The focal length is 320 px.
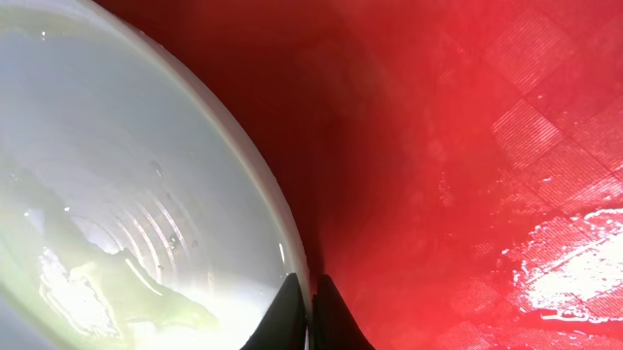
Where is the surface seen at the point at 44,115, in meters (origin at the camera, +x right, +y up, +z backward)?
(-0.093, 0.021, -0.110)

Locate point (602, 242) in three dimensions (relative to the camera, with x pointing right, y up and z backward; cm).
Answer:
(6.8, -1.6, -7.2)

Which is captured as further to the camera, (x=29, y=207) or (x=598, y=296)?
(x=29, y=207)

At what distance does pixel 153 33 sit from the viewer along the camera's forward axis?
0.086m

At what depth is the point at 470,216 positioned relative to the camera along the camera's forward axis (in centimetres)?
7.9

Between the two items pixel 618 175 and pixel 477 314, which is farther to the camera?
pixel 477 314

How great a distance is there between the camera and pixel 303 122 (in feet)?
0.269

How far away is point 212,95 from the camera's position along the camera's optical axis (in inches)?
3.47

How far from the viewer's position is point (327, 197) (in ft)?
0.290

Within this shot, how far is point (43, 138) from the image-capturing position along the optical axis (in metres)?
0.114

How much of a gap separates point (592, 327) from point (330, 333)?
0.072m

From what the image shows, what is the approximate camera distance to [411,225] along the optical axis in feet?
0.276

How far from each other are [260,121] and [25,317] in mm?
166

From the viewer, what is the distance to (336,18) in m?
0.071

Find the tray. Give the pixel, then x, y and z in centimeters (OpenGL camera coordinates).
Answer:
(570, 286), at (6.5, -2.8, -7.8)

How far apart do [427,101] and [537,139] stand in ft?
0.081

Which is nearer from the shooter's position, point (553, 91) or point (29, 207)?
point (553, 91)

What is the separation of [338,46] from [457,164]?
40mm
